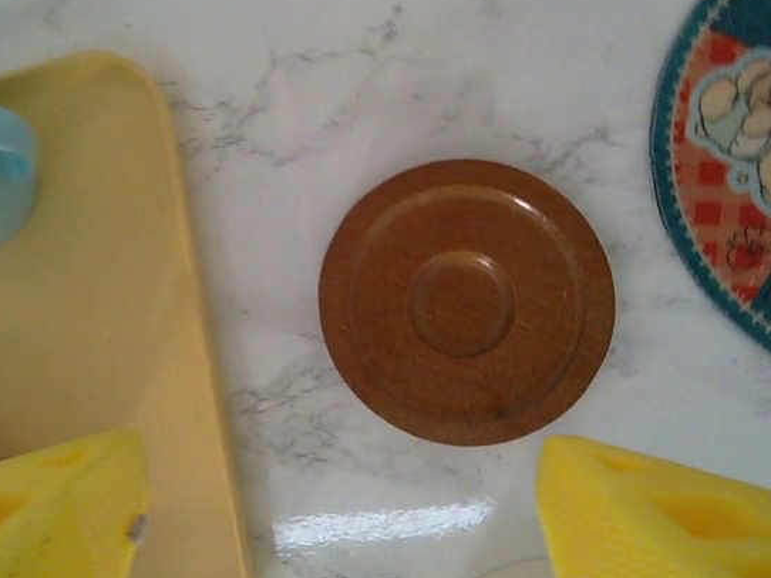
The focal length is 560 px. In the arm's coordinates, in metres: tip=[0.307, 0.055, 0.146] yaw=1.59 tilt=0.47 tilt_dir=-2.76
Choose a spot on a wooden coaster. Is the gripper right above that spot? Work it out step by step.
Wooden coaster: at (467, 284)
Spot straight below the gripper: (403, 341)
Error right in the picture ≈ 0.024 m
Error up in the picture ≈ 0.023 m
Picture right, in the arm's axes = (cos(yaw), sin(yaw)) = (cos(1.59), sin(1.59)) = (-0.019, 1.000)
Picture up, in the arm's axes = (-sin(yaw), cos(yaw)) = (-1.000, -0.019)
Move = error right * picture right + error up * picture up = 0.024 * (-0.019, 1.000) + 0.023 * (-1.000, -0.019) = (-0.023, 0.024) m
Goal = tip + move = (0.307, 0.055) + (-0.023, 0.024) = (0.284, 0.079) m
Length of the move = sqrt((-0.023)^2 + 0.024^2) = 0.033 m
Lined up (within 0.02 m)? 0.033 >= 0.02, so no
